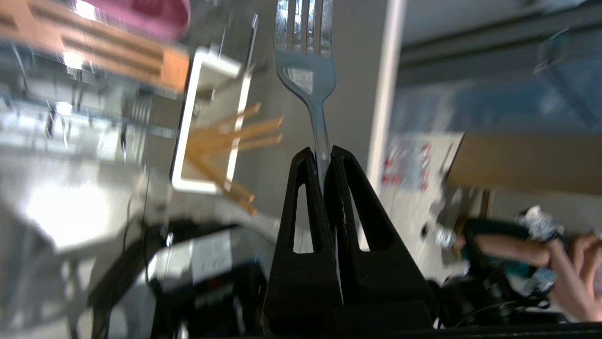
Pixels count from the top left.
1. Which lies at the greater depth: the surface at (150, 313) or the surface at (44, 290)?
surface at (44, 290)
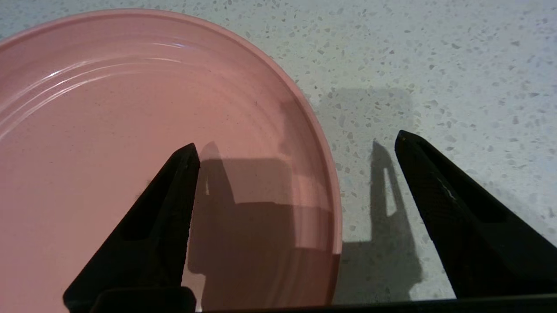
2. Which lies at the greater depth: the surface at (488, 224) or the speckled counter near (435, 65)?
speckled counter near (435, 65)
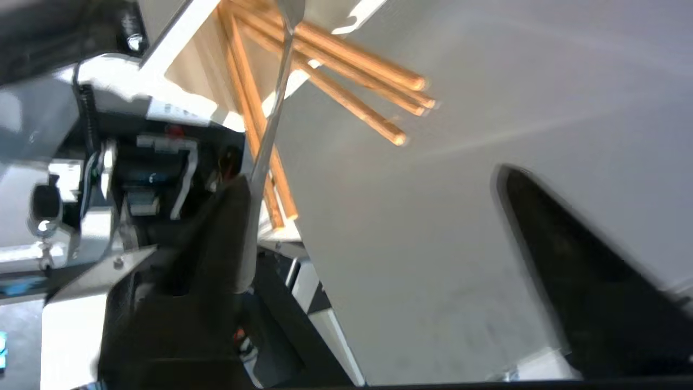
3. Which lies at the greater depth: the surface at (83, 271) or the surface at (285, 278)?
surface at (285, 278)
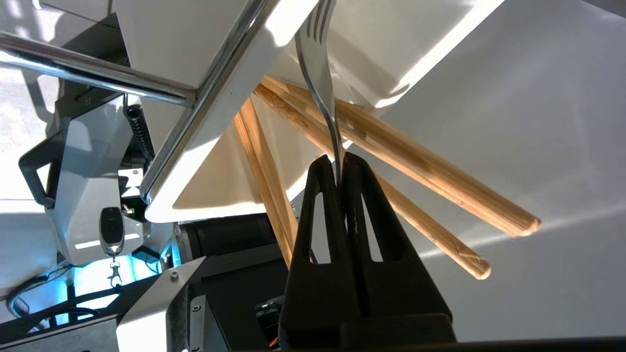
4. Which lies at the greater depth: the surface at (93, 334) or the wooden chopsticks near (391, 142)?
surface at (93, 334)
